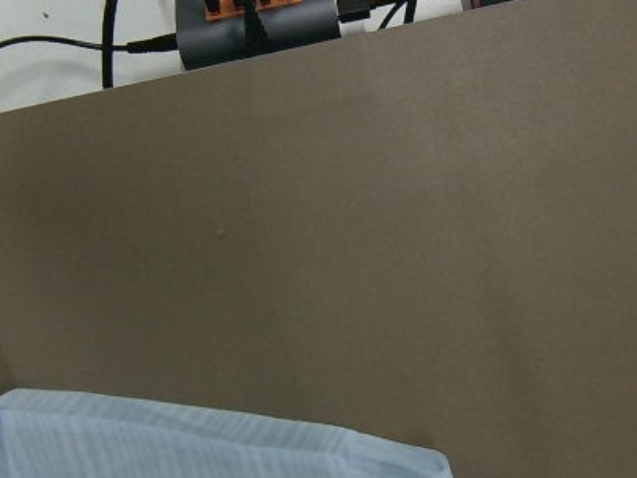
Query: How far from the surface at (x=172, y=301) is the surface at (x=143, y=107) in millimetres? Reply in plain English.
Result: 91 mm or so.
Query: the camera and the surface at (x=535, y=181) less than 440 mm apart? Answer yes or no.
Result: Yes
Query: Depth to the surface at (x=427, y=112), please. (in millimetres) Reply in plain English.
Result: 319 mm from the camera.
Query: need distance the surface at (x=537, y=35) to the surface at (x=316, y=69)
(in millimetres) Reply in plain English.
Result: It's about 100 mm.
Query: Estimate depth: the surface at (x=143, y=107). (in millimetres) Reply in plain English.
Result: I'd say 335 mm.
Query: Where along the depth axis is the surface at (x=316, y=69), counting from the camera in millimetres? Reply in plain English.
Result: Its depth is about 330 mm.
